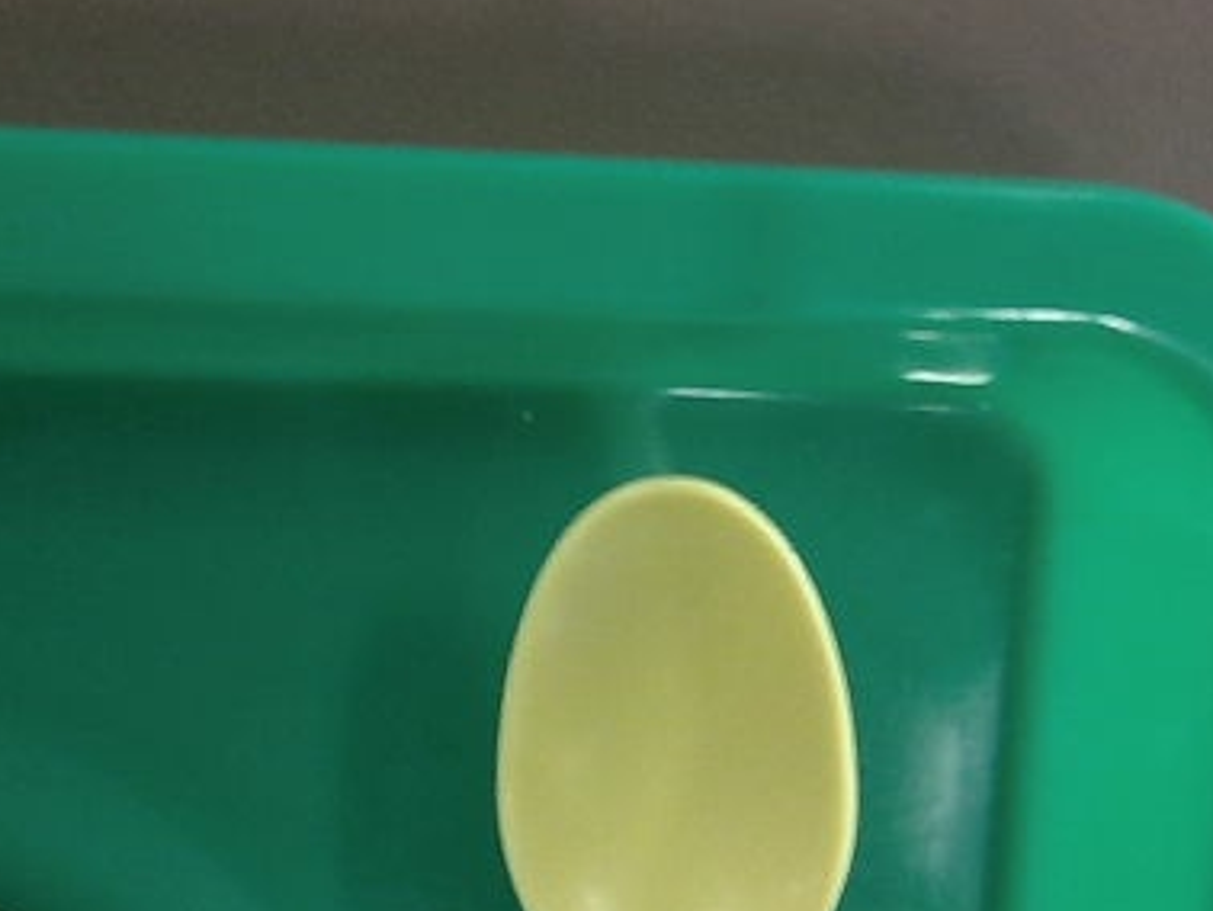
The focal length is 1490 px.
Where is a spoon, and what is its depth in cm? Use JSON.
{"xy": [675, 707], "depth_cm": 14.8}
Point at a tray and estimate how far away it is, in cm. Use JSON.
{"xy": [46, 514], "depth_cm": 16.4}
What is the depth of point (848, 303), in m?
0.149
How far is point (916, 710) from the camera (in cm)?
17.8
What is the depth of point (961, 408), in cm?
17.2
